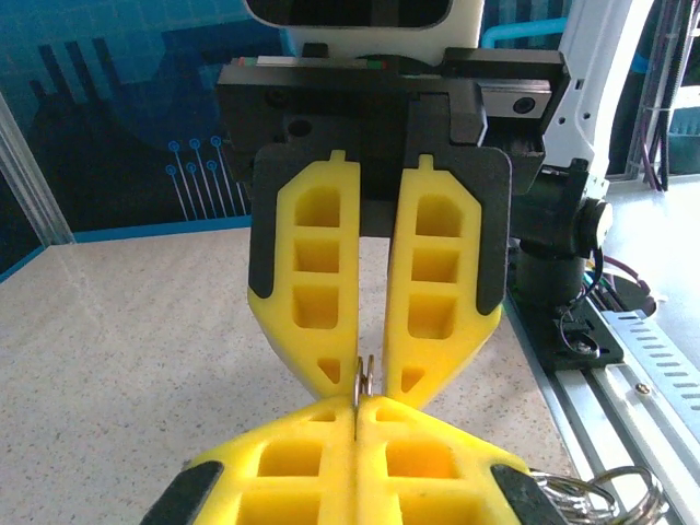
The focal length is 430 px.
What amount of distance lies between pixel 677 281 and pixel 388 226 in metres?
0.45

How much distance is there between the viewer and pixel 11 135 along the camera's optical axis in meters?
0.69

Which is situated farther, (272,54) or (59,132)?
(59,132)

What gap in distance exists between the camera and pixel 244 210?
0.76 metres

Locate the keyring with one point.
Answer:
[366,375]

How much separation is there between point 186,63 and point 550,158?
54.6cm

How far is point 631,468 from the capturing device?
27.7 cm

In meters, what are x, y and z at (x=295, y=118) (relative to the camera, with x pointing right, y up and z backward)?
(-0.014, 0.038, -0.112)

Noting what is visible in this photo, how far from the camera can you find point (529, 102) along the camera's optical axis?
121 millimetres

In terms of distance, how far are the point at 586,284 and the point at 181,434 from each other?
1.394 feet

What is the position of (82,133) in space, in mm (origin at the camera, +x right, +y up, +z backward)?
(-444, 212, -700)

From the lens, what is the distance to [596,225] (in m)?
0.34

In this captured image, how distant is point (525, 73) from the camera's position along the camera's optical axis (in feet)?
0.38

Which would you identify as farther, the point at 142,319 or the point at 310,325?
the point at 142,319

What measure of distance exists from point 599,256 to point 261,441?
383 millimetres

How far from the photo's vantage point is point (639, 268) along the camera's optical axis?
47.7 cm

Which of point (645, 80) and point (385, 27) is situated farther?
point (645, 80)

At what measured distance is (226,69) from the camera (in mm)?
114
